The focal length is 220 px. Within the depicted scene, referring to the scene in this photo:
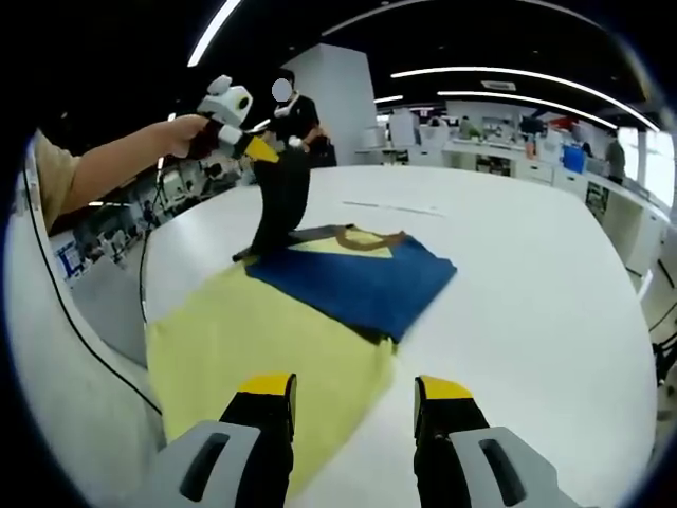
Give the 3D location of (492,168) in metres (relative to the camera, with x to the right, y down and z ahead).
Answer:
(2.748, -1.943, 3.352)

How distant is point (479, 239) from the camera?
0.322 m

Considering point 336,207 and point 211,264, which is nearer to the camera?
point 211,264

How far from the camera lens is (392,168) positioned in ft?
3.103

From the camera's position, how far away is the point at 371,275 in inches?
11.42

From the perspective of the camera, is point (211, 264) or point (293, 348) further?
point (211, 264)

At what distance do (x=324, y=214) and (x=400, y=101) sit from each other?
555.4 centimetres

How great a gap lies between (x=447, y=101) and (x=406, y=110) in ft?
12.268

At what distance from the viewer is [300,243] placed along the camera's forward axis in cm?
40.8

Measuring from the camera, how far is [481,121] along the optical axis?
12.529 ft

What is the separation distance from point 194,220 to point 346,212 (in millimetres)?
871

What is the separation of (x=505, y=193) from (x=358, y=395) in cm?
66.4

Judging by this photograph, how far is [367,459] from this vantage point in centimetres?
11.8

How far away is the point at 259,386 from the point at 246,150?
11.98 inches

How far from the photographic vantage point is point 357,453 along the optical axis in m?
0.123

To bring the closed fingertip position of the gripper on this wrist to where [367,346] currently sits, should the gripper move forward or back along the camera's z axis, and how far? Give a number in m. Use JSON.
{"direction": "forward", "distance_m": 0.077}

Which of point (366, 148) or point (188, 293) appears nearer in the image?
point (188, 293)

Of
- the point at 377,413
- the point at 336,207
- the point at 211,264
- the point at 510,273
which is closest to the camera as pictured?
the point at 377,413

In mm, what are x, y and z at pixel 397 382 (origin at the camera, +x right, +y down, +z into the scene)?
(40, 94, 167)

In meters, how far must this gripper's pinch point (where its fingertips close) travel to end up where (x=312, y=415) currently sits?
0.080

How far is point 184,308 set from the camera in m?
0.306

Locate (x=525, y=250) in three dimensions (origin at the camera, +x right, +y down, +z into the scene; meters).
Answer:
(0.274, -0.031, 0.271)

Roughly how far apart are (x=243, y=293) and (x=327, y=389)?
0.208 meters

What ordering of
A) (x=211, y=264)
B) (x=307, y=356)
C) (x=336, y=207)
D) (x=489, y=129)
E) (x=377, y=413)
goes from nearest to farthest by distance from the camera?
(x=377, y=413), (x=307, y=356), (x=211, y=264), (x=336, y=207), (x=489, y=129)

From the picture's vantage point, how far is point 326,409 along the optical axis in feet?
0.517

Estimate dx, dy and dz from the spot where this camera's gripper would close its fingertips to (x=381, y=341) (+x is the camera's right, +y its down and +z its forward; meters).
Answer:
(0.019, 0.011, 0.073)

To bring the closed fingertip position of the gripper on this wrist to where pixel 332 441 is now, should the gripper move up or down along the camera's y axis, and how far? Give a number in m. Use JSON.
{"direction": "down", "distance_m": 0.075}
